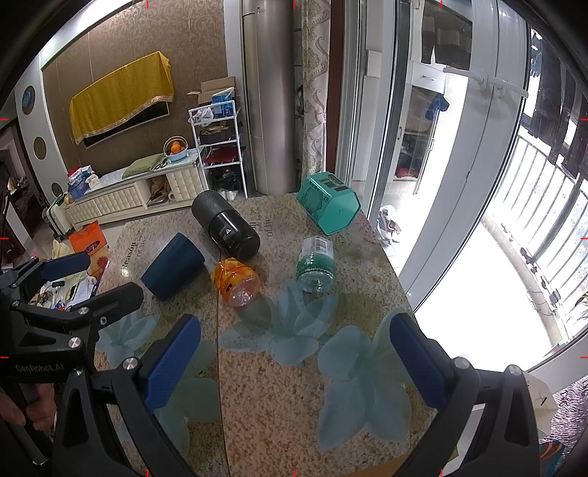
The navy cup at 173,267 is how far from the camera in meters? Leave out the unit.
0.344
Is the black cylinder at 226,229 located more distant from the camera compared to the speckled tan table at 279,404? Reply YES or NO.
YES
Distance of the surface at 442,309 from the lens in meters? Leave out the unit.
0.846
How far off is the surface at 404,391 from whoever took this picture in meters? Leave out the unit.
0.251
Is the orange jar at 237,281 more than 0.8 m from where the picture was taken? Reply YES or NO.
NO
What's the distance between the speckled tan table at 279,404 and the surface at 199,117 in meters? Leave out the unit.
1.592
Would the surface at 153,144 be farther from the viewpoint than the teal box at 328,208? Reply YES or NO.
YES
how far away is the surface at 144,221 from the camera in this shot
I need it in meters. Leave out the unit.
0.512
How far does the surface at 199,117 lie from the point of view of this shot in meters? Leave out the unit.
1.220
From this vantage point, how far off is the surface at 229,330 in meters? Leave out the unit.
0.325
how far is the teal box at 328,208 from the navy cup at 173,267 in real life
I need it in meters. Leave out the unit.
0.294
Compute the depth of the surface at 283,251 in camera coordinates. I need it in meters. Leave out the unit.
0.434
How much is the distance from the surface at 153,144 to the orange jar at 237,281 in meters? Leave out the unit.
1.987
